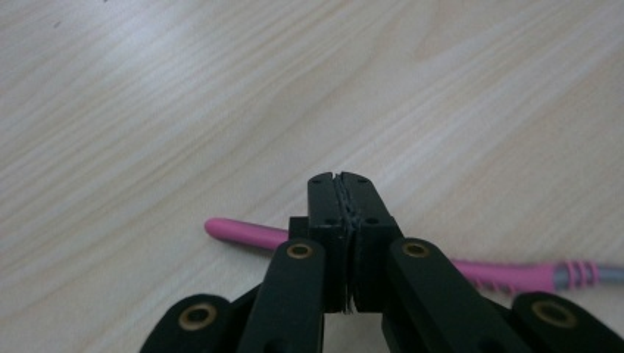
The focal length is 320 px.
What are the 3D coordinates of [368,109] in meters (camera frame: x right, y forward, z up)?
(0.025, 0.140, 0.030)

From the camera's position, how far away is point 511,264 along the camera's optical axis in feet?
0.363

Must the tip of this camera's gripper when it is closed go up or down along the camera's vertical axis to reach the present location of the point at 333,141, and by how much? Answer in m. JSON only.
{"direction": "up", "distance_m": 0.022}

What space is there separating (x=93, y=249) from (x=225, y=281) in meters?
0.058

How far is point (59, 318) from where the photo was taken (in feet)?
0.388

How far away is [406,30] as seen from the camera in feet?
0.508

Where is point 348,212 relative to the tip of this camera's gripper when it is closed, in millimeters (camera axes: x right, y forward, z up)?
(0, -28, -2)

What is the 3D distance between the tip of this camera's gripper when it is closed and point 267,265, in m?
0.036

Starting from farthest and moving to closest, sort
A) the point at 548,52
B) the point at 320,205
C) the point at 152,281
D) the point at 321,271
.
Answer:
the point at 548,52 → the point at 152,281 → the point at 320,205 → the point at 321,271

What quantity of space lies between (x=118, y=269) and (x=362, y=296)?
9.9 centimetres

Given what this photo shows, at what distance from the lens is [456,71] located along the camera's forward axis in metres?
0.143

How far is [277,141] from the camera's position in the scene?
0.455ft

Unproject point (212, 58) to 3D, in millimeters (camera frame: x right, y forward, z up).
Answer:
(-50, 160, 60)

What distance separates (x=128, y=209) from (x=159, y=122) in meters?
0.042

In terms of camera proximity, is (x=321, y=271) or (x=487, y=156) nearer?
(x=321, y=271)

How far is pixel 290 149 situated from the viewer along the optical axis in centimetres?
13.7

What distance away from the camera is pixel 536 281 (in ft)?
0.336

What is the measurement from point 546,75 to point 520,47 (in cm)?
1.8

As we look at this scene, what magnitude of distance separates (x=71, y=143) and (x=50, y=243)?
1.86 inches

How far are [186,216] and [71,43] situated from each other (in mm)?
128

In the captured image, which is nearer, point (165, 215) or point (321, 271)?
point (321, 271)

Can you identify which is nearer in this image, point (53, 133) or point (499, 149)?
point (499, 149)

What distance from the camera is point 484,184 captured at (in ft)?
0.402

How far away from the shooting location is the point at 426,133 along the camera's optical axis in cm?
13.3

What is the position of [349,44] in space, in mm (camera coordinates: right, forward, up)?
(18, 155, 64)

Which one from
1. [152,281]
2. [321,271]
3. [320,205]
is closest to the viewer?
[321,271]

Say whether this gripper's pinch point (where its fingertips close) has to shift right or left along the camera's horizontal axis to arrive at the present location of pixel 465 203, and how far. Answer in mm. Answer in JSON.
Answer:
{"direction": "right", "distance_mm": 49}
